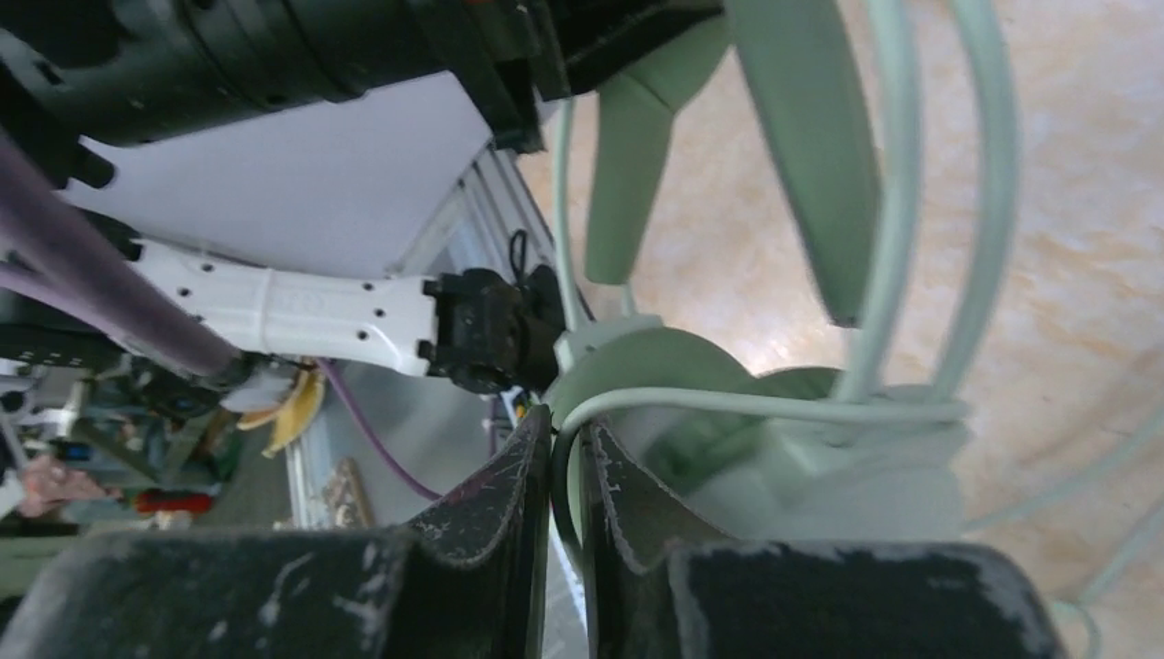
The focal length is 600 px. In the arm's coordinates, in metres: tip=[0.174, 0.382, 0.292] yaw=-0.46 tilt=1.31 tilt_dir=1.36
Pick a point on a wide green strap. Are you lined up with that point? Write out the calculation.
Wide green strap: at (789, 37)
Going straight down, the gripper lands at: (894, 486)
Gap right in the picture: about 0.066 m, after correcting for the viewing angle (in raw pixels, the point is left of the landing spot)
Gap up in the picture: about 0.081 m
Picture right, in the arm's axes = (cos(yaw), sin(yaw)) = (cos(-0.46), sin(-0.46)) = (0.896, -0.444)
Picture up, in the arm's axes = (-sin(yaw), cos(yaw)) = (0.444, 0.896)
Move = gap right * picture right + gap up * picture up = 0.066 * (0.896, -0.444) + 0.081 * (0.444, 0.896) = (0.095, 0.043) m
Target = tip + move = (0.174, 0.382) + (0.095, 0.043) = (0.269, 0.425) m
Distance to move = sqrt(0.095^2 + 0.043^2) = 0.104 m
Lined up (within 0.02 m)? 0.104 >= 0.02, so no
